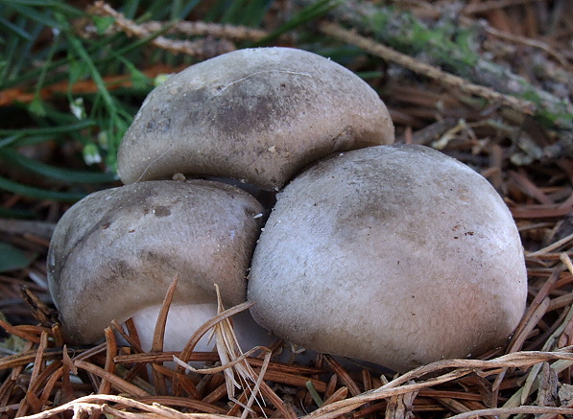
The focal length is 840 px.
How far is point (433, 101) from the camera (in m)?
0.226
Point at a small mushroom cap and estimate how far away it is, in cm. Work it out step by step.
Position in the image: (390, 259)
Endpoints: (253, 255), (524, 265)
Apparent size = √((524 - 253)² + (265 - 255)²) = 271 px
Real size ≈ 4.6 cm
Distance from the camera = focal length × real size / apparent size = 840 × 4.6 / 271 = 14.3 cm
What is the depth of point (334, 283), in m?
0.141
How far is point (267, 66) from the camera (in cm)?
16.1
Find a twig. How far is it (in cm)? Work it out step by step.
Position in the image: (427, 69)
Endpoints: (320, 27), (535, 111)
Apparent size = √((535 - 320)² + (111 - 27)²) = 231 px
Real size ≈ 5.9 cm
Distance from the camera = focal length × real size / apparent size = 840 × 5.9 / 231 = 21.5 cm
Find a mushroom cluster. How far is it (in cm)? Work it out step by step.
Position in the image: (317, 236)
Endpoints: (75, 205), (520, 259)
Apparent size = √((520 - 75)² + (259 - 205)²) = 448 px
Real size ≈ 8.0 cm
Distance from the camera = focal length × real size / apparent size = 840 × 8.0 / 448 = 15.0 cm
